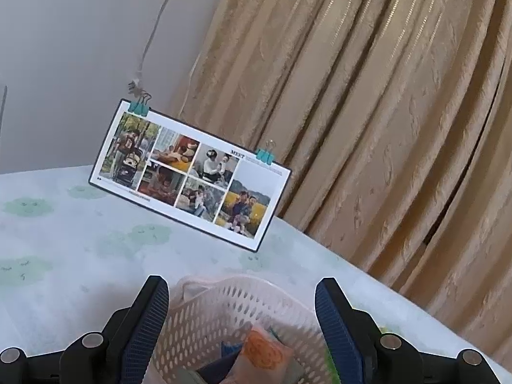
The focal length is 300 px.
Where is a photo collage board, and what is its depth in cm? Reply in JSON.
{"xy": [181, 171], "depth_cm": 44.3}
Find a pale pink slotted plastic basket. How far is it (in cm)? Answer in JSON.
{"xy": [229, 305], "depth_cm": 25.4}
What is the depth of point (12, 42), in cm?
52.0
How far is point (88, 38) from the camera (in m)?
0.707
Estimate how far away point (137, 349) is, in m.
0.078
